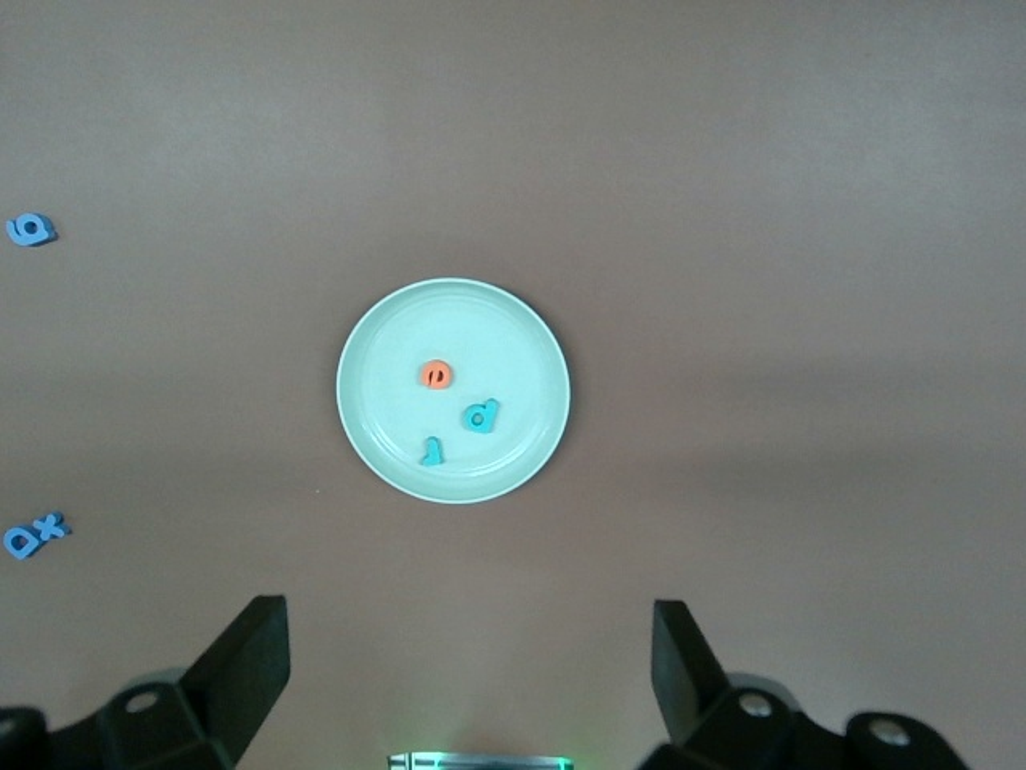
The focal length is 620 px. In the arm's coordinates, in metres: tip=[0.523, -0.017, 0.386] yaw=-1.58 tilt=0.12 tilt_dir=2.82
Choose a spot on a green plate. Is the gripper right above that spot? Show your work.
Green plate: at (500, 352)
Spot straight below the gripper: (515, 355)
Offset right in the picture ≈ -0.013 m
Offset up in the picture ≈ 0.003 m
Picture right, in the arm's axes = (cos(yaw), sin(yaw)) = (cos(-1.58), sin(-1.58)) = (-0.009, -1.000)
Picture up, in the arm's axes = (-sin(yaw), cos(yaw)) = (1.000, -0.009)
Move = offset right * picture right + offset up * picture up = -0.013 * (-0.009, -1.000) + 0.003 * (1.000, -0.009) = (0.003, 0.013) m
Target = tip + move = (0.523, -0.017) + (0.003, 0.013) = (0.526, -0.004) m
Length of the move = sqrt(0.003^2 + 0.013^2) = 0.013 m
Lined up (within 0.02 m)? 0.013 < 0.02, so yes
